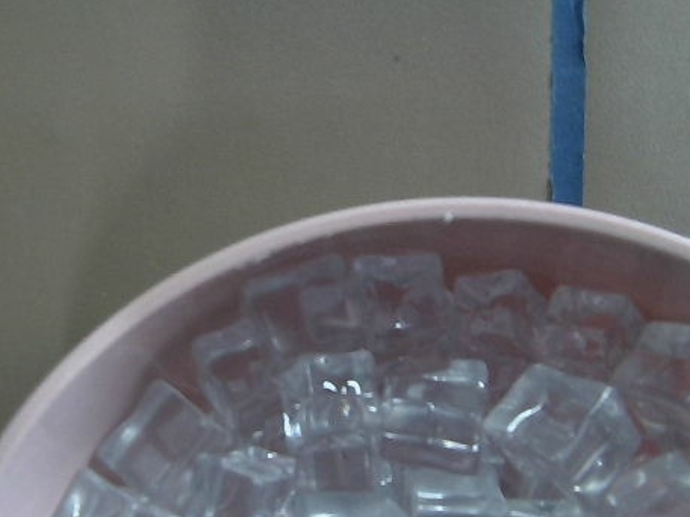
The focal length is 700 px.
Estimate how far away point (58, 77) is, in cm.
21.8
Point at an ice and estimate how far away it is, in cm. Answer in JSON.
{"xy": [559, 425], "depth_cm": 15.7}
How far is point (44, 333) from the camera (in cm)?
22.6
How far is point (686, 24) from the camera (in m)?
0.208
